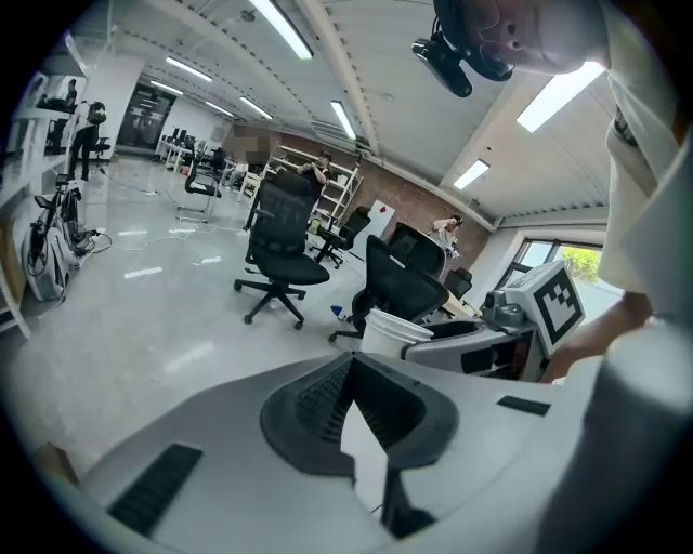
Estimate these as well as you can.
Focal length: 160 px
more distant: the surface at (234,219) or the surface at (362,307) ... The surface at (234,219).
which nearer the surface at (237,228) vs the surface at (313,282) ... The surface at (313,282).
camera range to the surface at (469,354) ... 109 millimetres.
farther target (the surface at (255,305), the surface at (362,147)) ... The surface at (362,147).
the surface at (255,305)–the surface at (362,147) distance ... 4626 millimetres.
